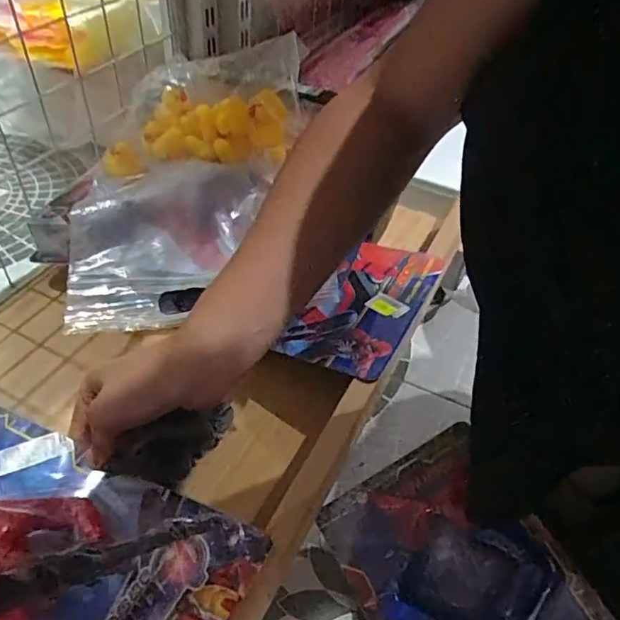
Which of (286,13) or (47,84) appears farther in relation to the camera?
(286,13)

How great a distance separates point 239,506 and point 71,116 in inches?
25.41

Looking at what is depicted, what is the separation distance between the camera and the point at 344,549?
1.400 feet

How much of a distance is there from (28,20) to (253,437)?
682 mm

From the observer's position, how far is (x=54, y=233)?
0.502 meters

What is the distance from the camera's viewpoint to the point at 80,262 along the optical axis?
44.4 cm

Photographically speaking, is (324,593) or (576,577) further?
(324,593)

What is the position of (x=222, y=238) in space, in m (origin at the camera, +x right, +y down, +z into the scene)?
(-0.075, -0.059, 0.463)

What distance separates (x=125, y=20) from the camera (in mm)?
646

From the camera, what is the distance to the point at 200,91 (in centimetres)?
51.0

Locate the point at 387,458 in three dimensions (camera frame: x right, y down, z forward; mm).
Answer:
(77, 150, 523)

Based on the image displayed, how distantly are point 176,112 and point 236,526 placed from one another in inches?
15.10

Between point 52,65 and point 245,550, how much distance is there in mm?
694

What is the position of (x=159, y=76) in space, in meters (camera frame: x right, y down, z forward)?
(-0.135, -0.207, 0.497)

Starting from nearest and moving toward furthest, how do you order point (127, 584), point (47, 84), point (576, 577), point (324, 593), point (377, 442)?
point (127, 584) < point (576, 577) < point (324, 593) < point (377, 442) < point (47, 84)

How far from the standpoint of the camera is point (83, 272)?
0.438 m

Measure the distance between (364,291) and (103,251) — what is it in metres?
0.228

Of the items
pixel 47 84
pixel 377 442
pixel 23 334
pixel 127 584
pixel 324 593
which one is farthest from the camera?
pixel 47 84

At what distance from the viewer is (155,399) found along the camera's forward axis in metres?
0.320

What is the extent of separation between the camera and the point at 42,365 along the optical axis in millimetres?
449

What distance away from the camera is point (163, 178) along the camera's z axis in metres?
0.474

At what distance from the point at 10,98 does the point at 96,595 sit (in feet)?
3.252

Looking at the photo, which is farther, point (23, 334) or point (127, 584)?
point (23, 334)
